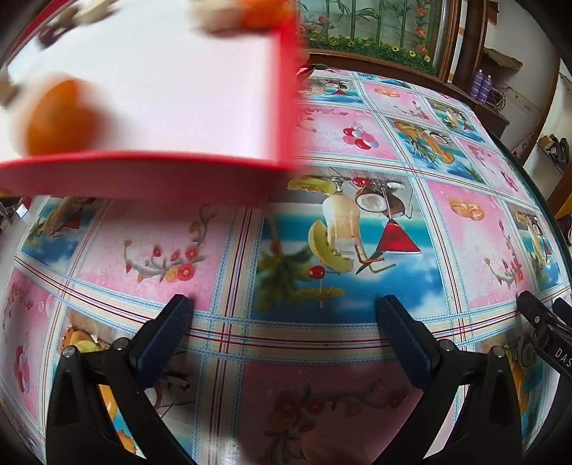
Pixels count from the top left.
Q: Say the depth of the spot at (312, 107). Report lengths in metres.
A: Estimated at 0.258 metres.
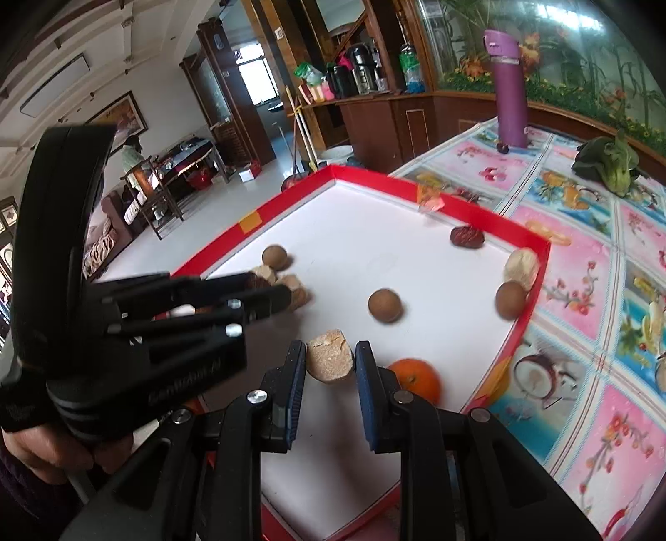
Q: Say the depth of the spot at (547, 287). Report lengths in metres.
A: Estimated at 0.146 metres.
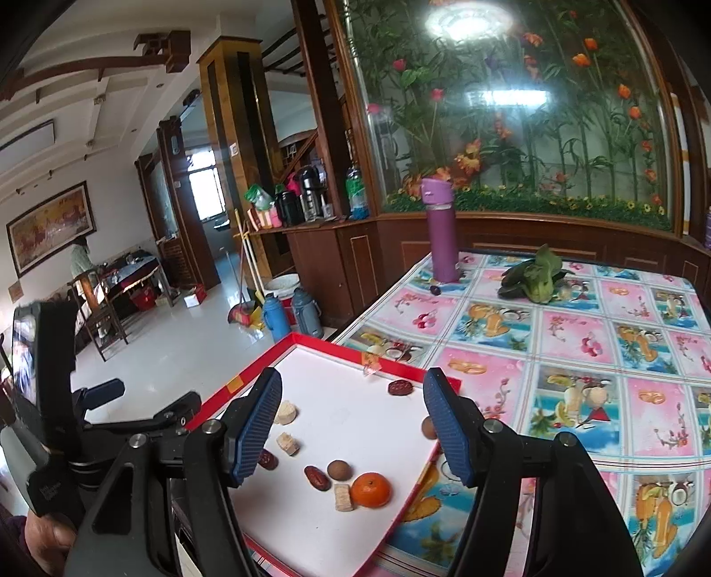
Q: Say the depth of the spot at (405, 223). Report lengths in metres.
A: Estimated at 1.414 metres.
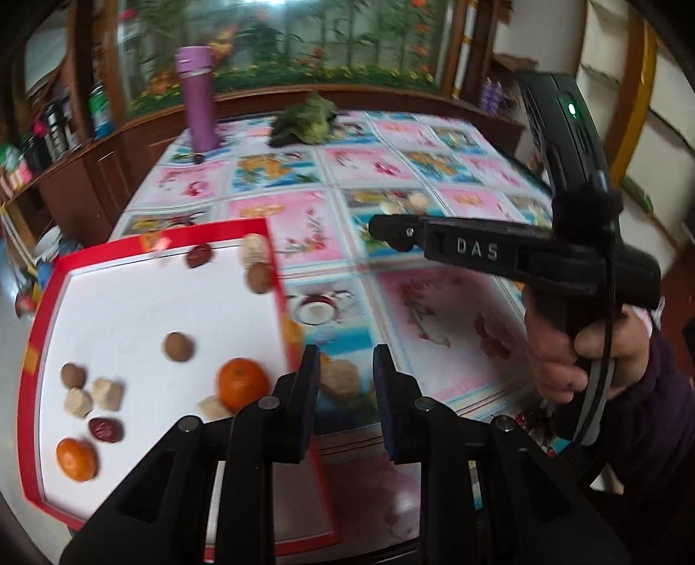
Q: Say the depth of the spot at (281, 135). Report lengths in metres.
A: Estimated at 0.395 metres.
